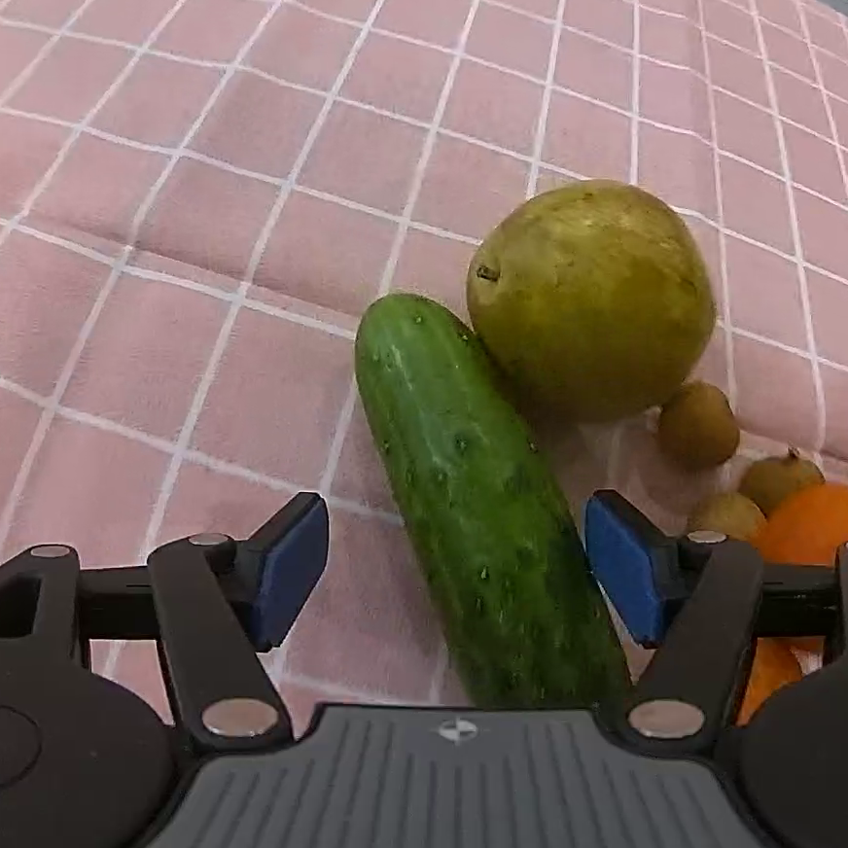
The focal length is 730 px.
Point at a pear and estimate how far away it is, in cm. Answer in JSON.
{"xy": [594, 299], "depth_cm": 16.0}
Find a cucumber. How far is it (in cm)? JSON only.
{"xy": [482, 512], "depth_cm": 14.8}
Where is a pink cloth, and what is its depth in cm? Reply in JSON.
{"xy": [64, 123], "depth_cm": 22.9}
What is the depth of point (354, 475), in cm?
19.7
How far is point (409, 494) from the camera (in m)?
0.160
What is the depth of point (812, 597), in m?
0.086
